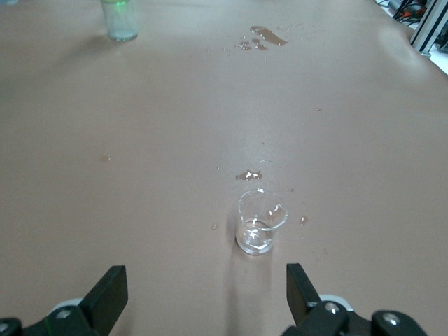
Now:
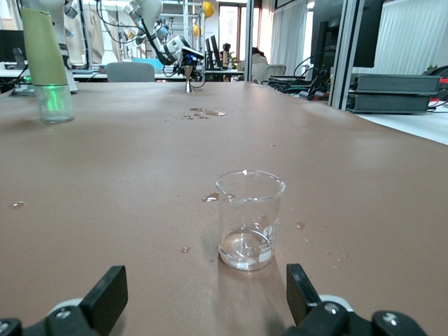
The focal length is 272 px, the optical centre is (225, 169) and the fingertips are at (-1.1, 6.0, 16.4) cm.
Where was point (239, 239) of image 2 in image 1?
[250, 231]
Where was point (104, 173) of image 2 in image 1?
[163, 129]
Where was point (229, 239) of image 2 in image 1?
[243, 228]
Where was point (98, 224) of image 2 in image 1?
[158, 190]
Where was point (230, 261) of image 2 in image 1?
[241, 246]
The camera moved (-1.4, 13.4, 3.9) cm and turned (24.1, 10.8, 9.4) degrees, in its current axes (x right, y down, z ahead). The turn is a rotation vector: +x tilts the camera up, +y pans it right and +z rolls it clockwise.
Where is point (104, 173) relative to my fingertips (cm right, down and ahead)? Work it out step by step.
In image 1: (163, 129)
Lens distortion: small
Without the rotation = (163, 129) rotated by (-24.1, -10.8, -9.4) degrees = (106, 263)
Shift in y = 263 - 173 = 90 px
Pixels from centre = 263 - 169 = 94 px
Depth = (focal length * move down - pixels from centre * move ahead) / shift = (272 * 13.4 - 94 * 3.9) / 90 = (3644.8 - 366.6) / 90 = 3278.2 / 90 = 36.4 cm
Right of the camera: about -16.3 cm
Down from the camera: about 0.6 cm
Offset = (right, down, depth) - fingertips = (-16.3, 0.6, 36.4) - (-1.1, 6.0, 16.4) = (-15.2, -5.4, 20.0) cm
Between the fingers? no
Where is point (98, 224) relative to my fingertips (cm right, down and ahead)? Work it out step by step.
In image 1: (158, 190)
Lens distortion: small
Without the rotation = (158, 190) rotated by (-24.1, -10.8, -9.4) degrees = (101, 342)
Shift in y = 342 - 224 = 118 px
Pixels from centre = 342 - 169 = 173 px
Depth = (focal length * move down - pixels from centre * move ahead) / shift = (272 * 13.4 - 173 * 3.9) / 118 = (3644.8 - 674.7) / 118 = 2970.1 / 118 = 25.2 cm
Right of the camera: about -11.9 cm
Down from the camera: about 5.1 cm
Offset = (right, down, depth) - fingertips = (-11.9, 5.1, 25.2) - (-1.1, 6.0, 16.4) = (-10.8, -0.9, 8.8) cm
Between the fingers? no
